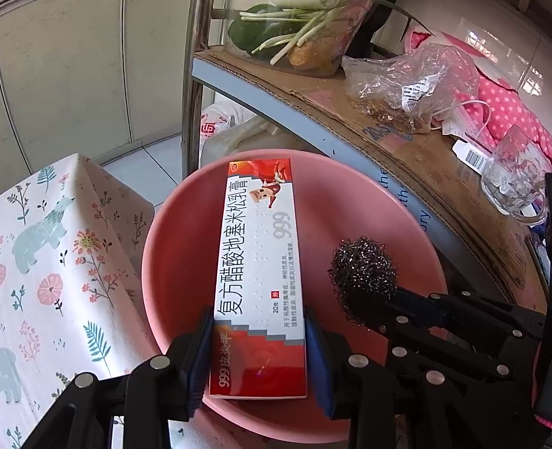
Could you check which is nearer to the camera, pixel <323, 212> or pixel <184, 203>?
Pixel <184, 203>.
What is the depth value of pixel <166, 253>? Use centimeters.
Roughly 15.5 cm.
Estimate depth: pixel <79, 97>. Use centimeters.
Roughly 56.5 cm.
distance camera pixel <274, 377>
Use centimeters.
Roughly 9.2 cm.
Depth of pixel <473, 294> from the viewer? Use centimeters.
Roughly 13.1 cm.
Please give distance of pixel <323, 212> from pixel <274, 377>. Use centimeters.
Roughly 19.3 cm.
